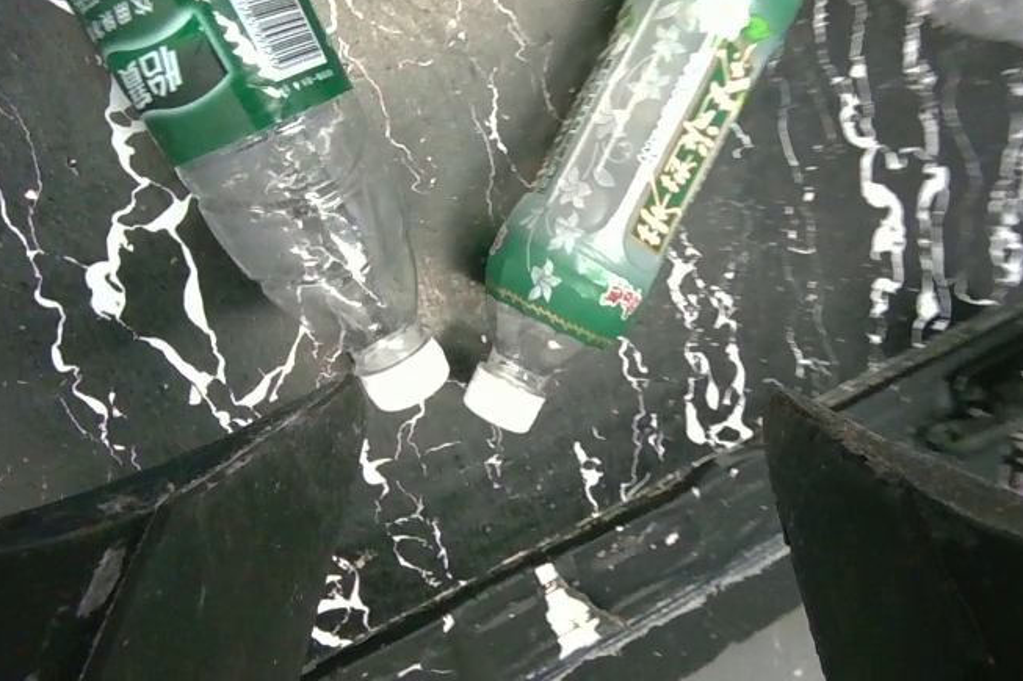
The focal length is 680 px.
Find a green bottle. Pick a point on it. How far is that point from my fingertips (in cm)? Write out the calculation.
Where the fingertips would meet: at (560, 397), depth ≈ 14.9 cm
Green bottle: at (712, 3), depth ≈ 24.5 cm
Forward = object depth - fingertip depth = 24.5 - 14.9 = 9.6 cm
Right of the fingertips ≈ 5.4 cm
Down from the fingertips ≈ -13.1 cm
Straight-line distance = √(forward² + right² + down²) = √(9.6² + 5.4² + (-13.1)²) = 17.1 cm
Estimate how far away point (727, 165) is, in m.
0.336
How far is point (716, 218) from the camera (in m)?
0.341
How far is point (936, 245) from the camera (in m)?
0.411
